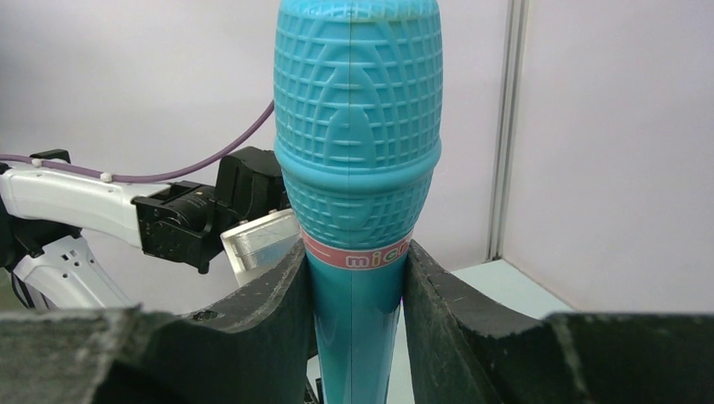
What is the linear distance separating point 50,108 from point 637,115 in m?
0.982

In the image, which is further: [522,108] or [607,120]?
[522,108]

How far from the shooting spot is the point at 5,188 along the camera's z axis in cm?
37.9

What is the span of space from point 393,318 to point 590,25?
30.16 inches

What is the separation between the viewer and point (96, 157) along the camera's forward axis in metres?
0.653

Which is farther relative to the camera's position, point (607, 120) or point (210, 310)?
point (607, 120)

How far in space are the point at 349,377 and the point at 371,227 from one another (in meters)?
0.073

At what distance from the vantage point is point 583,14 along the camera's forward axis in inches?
26.47

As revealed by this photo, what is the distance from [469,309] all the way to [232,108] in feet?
2.297

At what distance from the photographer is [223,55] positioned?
2.169 feet

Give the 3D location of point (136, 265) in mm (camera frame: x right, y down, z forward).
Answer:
(-446, 129, 740)

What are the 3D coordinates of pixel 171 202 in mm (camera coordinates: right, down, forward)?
(-168, 0, 332)

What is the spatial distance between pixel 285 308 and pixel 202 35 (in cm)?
68.8

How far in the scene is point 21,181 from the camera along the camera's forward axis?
375 millimetres

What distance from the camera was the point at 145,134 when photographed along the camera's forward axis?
2.182ft

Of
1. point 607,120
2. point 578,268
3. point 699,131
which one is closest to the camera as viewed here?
point 699,131

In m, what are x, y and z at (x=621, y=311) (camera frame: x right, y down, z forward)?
(0.495, 0.205, 0.674)

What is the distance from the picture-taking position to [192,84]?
2.175 ft

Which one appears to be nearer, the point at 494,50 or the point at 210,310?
the point at 210,310

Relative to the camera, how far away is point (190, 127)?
2.244ft

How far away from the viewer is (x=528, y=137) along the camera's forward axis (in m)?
0.842

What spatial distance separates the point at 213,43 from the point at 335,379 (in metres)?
0.665

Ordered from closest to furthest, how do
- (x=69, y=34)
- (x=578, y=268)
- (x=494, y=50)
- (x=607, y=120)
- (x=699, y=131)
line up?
(x=699, y=131), (x=69, y=34), (x=607, y=120), (x=578, y=268), (x=494, y=50)
